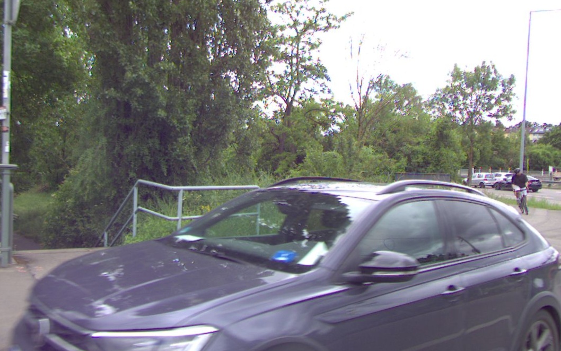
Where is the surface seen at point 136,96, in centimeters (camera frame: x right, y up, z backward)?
(-291, 154, -1025)

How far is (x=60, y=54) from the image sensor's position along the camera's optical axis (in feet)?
40.0

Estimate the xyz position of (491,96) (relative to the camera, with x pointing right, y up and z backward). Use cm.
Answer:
(1451, 530, -3928)

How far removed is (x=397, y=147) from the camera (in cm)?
2994

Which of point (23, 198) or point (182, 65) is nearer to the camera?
point (182, 65)

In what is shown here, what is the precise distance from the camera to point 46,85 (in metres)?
13.0

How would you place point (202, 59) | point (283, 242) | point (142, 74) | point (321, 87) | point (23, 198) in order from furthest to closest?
point (23, 198) → point (321, 87) → point (202, 59) → point (142, 74) → point (283, 242)

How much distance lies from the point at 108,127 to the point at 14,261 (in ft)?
17.3

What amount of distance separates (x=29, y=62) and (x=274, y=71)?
56.1 feet

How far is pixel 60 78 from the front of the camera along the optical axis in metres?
12.0

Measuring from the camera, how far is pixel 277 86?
28.4 m

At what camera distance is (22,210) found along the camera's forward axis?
1759 inches

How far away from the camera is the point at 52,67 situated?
11.9 metres

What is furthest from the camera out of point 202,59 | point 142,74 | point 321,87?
point 321,87

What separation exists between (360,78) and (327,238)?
26560 mm

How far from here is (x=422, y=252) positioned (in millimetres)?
3275

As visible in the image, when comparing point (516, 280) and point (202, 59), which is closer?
point (516, 280)

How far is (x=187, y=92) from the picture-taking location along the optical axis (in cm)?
1159

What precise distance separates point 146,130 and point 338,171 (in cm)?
705

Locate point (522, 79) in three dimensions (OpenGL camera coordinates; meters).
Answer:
(14.41, 5.60, -34.29)

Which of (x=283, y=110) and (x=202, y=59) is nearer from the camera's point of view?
(x=202, y=59)

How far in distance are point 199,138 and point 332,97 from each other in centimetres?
2169

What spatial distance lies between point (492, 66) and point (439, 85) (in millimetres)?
3669
